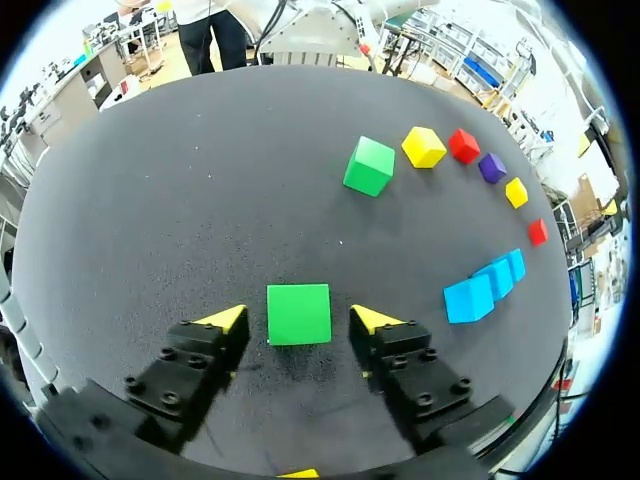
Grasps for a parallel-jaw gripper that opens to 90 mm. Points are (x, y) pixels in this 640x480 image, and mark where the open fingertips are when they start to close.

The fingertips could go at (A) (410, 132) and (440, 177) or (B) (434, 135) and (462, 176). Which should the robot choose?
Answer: A

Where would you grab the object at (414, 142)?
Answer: [[399, 158], [444, 162]]

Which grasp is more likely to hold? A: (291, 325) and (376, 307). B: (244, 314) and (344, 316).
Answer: B

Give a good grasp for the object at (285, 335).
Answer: [[249, 313], [338, 313]]

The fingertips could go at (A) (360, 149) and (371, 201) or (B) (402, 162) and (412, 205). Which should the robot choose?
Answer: A

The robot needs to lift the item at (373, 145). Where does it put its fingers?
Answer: [[335, 160], [393, 185]]

